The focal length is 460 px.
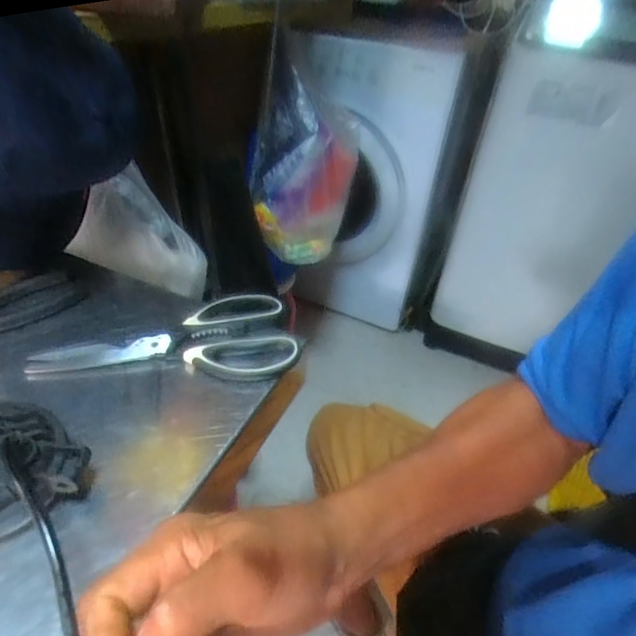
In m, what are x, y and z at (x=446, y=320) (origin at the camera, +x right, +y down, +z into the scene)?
(0.382, 0.007, 1.366)

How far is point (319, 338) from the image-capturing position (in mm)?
1363

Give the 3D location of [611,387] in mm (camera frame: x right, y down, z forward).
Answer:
(173, 41, 271)

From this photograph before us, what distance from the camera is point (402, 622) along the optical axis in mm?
374

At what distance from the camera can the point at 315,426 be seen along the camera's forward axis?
63.5 centimetres

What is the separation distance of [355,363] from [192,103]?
0.846m

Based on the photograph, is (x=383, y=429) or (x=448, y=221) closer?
(x=383, y=429)

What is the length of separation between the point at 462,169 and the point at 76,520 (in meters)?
1.352

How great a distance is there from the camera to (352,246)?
52.25 inches

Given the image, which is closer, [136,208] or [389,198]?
[136,208]

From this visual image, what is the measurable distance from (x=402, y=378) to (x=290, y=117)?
0.842 m

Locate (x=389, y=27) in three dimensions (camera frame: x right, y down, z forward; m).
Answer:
(0.162, -0.658, 1.044)

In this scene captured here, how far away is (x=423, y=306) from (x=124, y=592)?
126.8 cm

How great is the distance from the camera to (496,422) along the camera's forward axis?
0.316 meters

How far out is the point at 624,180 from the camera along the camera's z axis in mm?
1028

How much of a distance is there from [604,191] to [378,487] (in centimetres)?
106.2

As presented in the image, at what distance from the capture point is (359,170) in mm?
1008

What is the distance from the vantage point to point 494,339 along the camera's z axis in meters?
1.338

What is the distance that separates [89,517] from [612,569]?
0.974ft

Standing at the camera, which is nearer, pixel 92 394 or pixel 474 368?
pixel 92 394

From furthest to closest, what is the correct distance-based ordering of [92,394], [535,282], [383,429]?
[535,282] > [383,429] > [92,394]

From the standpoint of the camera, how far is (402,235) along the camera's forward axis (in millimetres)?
1401

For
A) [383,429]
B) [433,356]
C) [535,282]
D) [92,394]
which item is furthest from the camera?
[433,356]
